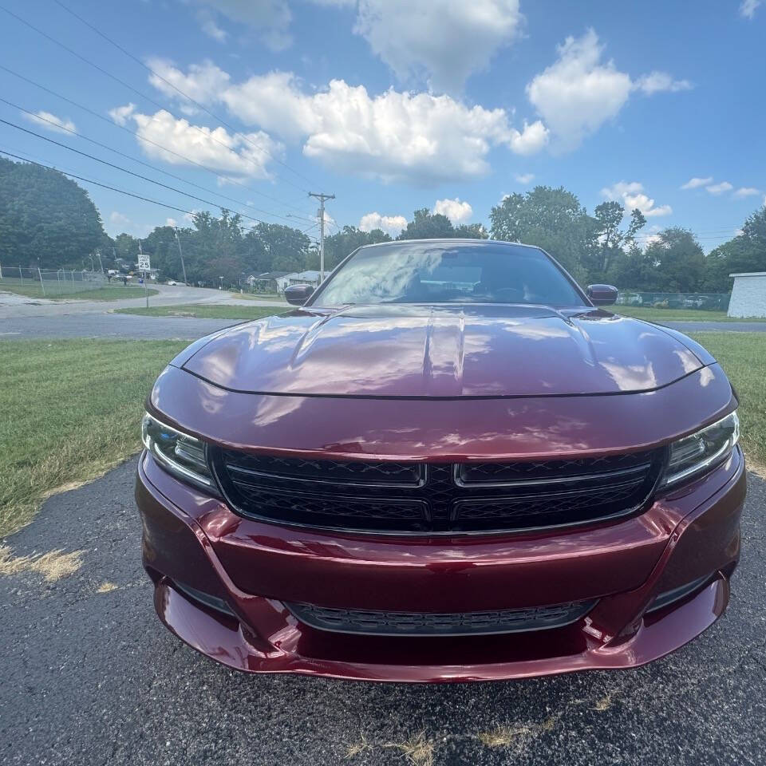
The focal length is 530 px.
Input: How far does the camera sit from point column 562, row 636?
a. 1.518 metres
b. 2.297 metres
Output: a.
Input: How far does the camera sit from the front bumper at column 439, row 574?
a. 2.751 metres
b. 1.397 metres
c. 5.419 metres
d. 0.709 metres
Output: b.
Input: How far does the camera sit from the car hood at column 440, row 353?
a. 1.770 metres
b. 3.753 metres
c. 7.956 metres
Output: a.
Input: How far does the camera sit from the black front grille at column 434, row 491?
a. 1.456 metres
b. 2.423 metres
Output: a.
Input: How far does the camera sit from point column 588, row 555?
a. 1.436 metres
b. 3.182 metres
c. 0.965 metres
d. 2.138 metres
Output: a.
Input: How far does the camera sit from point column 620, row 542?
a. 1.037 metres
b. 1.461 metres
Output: b.
